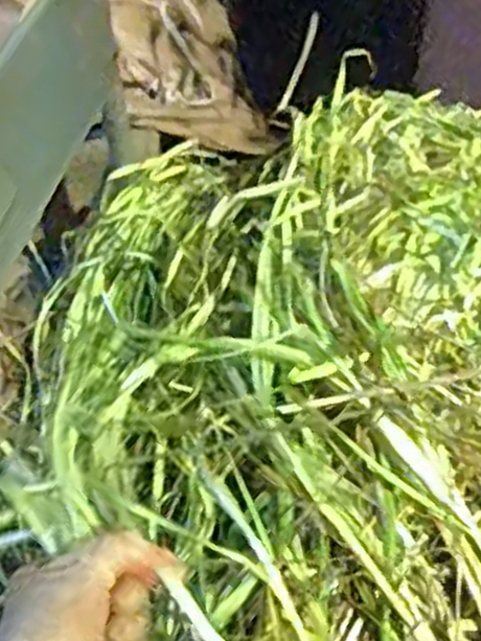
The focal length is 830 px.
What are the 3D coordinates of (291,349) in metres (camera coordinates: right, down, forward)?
(0.035, 0.022, 0.576)

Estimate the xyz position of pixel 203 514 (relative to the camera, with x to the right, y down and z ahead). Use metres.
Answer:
(-0.027, 0.144, 0.599)

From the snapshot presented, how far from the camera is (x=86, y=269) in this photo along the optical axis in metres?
0.87

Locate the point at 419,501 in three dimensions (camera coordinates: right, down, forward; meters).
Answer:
(0.120, 0.121, 0.543)

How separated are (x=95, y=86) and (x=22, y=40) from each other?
0.14 meters

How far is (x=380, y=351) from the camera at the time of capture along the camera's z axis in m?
0.59

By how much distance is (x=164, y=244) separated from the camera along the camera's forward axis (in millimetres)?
899

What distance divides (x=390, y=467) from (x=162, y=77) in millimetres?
704

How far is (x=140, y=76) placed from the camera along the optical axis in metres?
1.13

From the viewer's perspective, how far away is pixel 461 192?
2.369 feet

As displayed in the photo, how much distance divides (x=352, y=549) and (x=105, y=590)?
18.2cm

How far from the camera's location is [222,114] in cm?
116.3

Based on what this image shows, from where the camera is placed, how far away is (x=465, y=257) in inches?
26.27

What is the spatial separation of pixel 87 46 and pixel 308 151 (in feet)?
0.77

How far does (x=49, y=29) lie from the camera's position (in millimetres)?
766

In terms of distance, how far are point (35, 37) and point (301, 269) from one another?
0.967 ft

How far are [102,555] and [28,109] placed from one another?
0.45 m

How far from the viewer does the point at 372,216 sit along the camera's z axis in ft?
2.30
